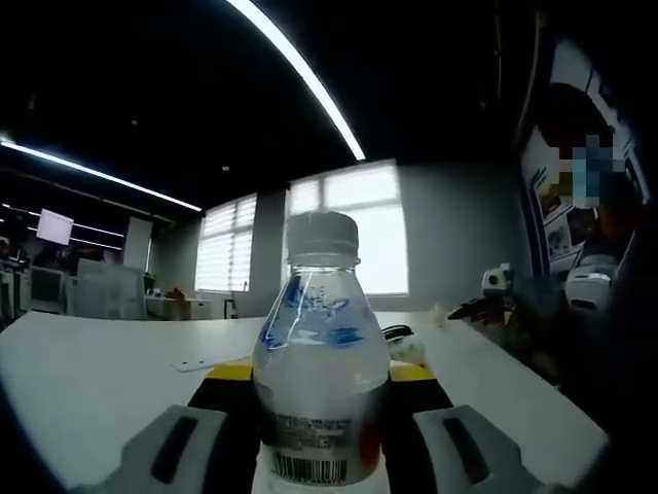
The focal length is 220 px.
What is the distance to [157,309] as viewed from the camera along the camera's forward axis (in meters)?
3.460

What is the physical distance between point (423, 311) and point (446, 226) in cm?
103.1

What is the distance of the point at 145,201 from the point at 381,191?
5308 mm

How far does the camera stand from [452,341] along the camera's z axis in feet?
1.817

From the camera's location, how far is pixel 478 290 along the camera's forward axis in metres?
2.009

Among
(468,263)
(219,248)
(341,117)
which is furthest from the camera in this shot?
(219,248)

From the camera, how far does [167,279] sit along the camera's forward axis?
486.1 cm

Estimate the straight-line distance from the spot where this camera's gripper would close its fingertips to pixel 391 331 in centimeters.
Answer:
33.0

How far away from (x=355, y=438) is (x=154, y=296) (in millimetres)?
3532

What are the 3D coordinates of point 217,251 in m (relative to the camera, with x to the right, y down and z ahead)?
(-2.234, -0.197, 4.066)

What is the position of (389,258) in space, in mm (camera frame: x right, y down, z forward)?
(761, -30, 2589)

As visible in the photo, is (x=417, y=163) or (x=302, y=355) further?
(x=417, y=163)

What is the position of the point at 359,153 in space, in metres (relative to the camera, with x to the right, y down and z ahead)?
(0.396, -1.304, 2.404)

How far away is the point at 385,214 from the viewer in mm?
2682

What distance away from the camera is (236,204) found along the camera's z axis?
13.105ft

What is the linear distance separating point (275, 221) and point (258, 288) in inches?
43.65

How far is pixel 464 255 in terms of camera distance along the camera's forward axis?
214.4cm

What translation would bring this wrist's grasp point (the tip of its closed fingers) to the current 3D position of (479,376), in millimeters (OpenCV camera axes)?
(266, 147, 143)

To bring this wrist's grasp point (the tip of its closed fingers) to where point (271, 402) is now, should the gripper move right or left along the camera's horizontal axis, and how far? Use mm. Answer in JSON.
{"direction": "left", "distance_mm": 19}

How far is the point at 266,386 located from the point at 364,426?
0.144 ft

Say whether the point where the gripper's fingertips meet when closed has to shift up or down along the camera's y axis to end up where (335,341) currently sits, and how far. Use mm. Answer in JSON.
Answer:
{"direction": "up", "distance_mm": 22}

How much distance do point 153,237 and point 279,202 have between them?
4841 mm

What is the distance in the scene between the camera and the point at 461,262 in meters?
2.154

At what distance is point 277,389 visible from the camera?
72 millimetres

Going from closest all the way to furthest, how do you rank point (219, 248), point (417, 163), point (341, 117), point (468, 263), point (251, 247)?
point (341, 117), point (468, 263), point (417, 163), point (251, 247), point (219, 248)

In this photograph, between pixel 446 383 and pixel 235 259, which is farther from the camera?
pixel 235 259

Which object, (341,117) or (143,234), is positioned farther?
(143,234)
